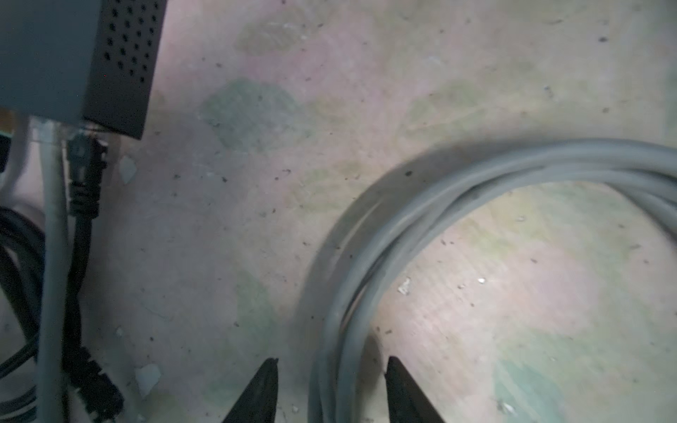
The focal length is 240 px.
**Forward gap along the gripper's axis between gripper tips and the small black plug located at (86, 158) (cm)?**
3.5 cm

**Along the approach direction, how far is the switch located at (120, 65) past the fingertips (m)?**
0.051 m

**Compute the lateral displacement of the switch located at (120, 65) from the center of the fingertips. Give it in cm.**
8.2 cm to the left

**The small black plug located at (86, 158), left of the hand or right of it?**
left

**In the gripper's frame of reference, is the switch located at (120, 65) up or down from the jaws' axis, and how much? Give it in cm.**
9.9 cm up

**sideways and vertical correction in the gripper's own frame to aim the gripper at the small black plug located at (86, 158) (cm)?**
9.5 cm to the left, 6.9 cm up

